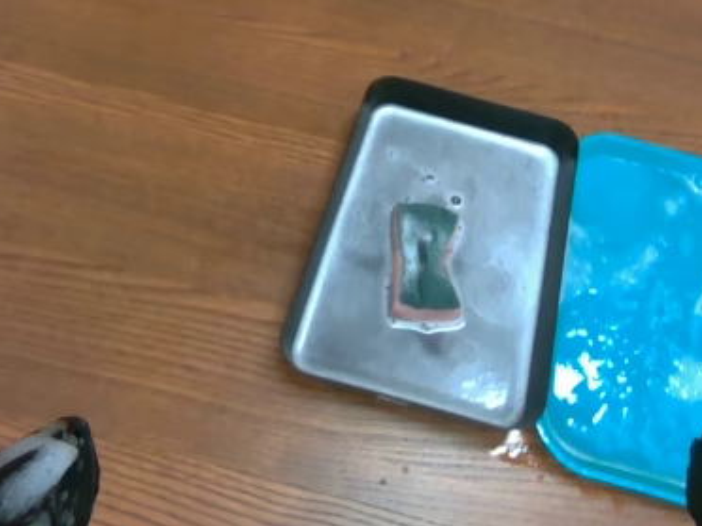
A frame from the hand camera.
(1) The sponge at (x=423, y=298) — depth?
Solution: ~46.6 centimeters
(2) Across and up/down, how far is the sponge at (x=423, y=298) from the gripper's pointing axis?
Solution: Right 2.2 centimeters, down 17.6 centimeters
